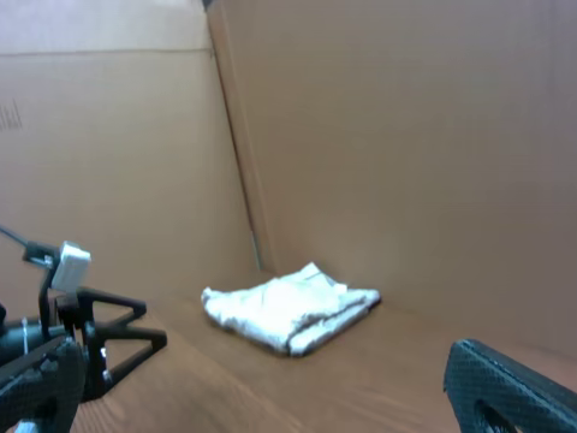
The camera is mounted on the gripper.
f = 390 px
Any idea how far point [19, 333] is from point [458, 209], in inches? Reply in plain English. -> Just about 24.9 in.
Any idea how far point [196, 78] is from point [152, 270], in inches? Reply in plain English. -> Just about 20.9 in.
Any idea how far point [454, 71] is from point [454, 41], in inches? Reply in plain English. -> Just about 1.7 in.
